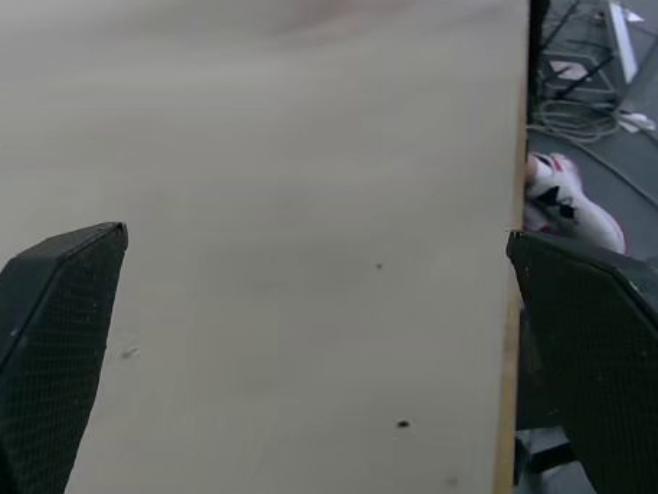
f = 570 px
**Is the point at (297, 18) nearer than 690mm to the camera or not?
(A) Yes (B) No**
(A)

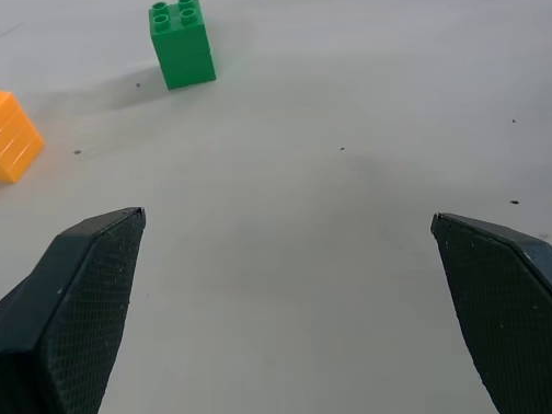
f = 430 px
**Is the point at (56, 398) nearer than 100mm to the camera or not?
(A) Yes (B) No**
(A)

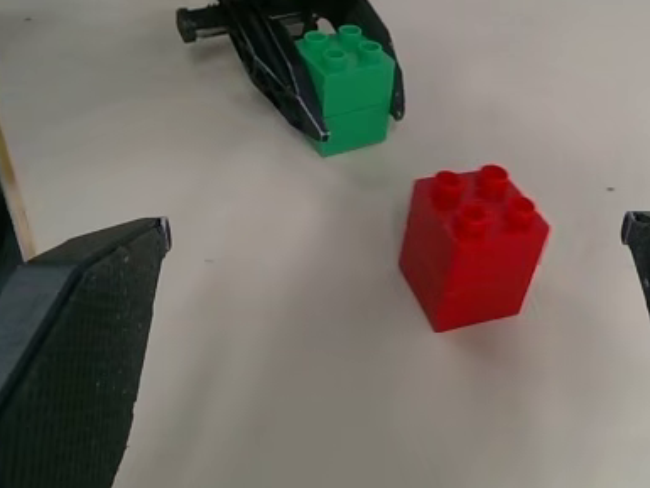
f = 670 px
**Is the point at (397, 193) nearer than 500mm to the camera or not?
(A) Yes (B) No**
(A)

